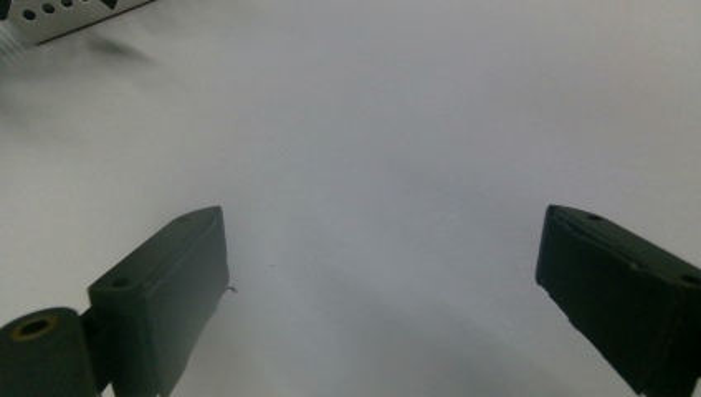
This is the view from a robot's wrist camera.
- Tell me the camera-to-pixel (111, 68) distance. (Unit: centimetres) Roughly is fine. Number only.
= 28
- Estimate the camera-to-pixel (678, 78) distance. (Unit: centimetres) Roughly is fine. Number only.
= 21
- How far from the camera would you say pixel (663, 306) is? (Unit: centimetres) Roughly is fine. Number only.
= 6
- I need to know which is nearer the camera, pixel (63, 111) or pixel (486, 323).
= pixel (486, 323)
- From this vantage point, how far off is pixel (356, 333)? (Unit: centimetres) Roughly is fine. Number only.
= 14
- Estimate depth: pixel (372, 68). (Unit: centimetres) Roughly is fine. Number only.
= 24
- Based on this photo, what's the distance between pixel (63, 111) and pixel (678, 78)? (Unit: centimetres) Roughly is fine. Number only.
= 39
